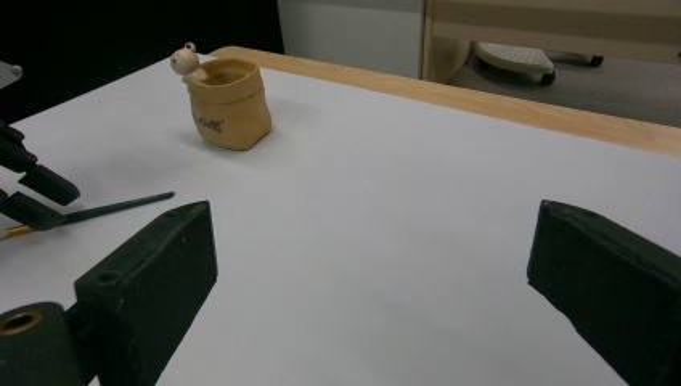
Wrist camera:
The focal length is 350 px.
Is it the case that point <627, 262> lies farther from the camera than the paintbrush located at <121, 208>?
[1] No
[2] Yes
[1] No

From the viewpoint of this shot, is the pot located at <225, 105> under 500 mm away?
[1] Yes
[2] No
[1] Yes

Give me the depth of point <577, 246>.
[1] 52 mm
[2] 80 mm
[2] 80 mm

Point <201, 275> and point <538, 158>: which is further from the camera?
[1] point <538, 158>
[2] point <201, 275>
[1] point <538, 158>

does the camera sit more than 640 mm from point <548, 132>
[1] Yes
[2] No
[2] No

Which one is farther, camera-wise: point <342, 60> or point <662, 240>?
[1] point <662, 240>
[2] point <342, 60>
[2] point <342, 60>

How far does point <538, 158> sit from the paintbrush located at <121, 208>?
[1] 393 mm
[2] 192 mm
[1] 393 mm

